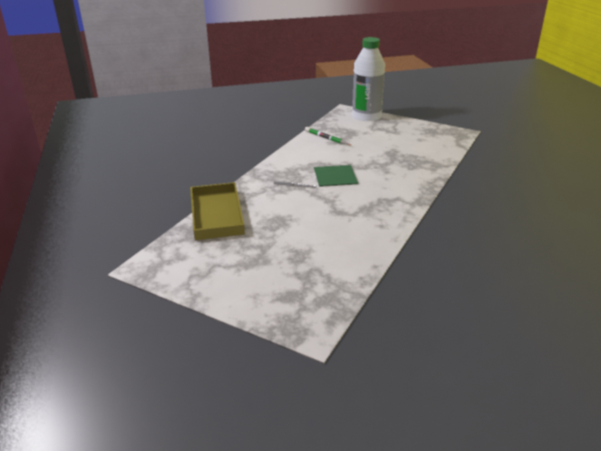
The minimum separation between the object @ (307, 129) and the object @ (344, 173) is 7.1 centimeters.
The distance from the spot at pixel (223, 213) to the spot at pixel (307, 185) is 13.9 centimeters.
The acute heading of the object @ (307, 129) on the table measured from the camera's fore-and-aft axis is 48 deg.
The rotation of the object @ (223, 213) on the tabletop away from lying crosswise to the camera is 79 deg.
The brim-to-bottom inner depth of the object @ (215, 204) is 1.4 centimeters.
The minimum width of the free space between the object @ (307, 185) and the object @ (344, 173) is 0.5 centimeters.
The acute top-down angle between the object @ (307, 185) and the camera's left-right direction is 12 deg.
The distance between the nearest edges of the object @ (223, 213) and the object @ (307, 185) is 5.8 centimeters.
